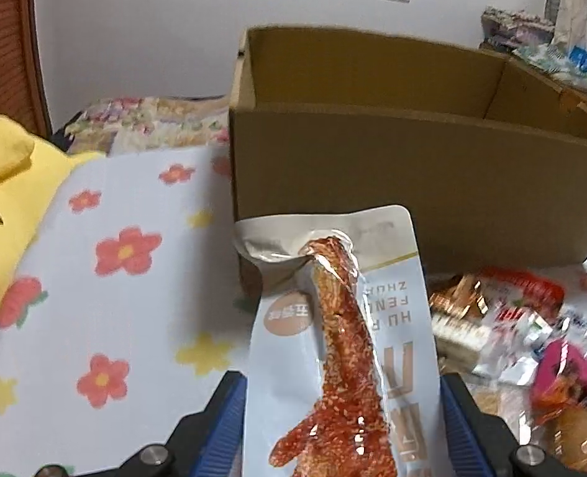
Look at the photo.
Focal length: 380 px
Find the distance between the spot at (402, 213) and the camera. Answer in centimetres. Tell me briefly.
Answer:
Looks like 14.5 cm.
Is the spot at (364, 423) farther from the camera than the spot at (106, 189), or is it the other way around? Tell me briefly.
Answer:
The farther one is the spot at (106, 189).
Check whether the distance from the camera to the spot at (476, 97) is below 80 cm. Return a boolean.
Answer:
true
Would you say the spot at (413, 60) or the spot at (72, 335) is farther from the camera? Tell me briefly.
Answer:
The more distant is the spot at (413, 60).
Give me the range from the camera to the spot at (232, 349). Answer in centimetres. Tell me briefly.
Answer:
It's about 21.2 cm away.
Work out how far the spot at (364, 423) is from the spot at (106, 189). Answer in centimetres. Tell me briefly.
Answer:
Roughly 32.9 cm.
what's the real distance the spot at (476, 97) to the spot at (402, 213)
Answer in centimetres. Tell me briefly.
Answer:
Straight line: 35.1 cm.
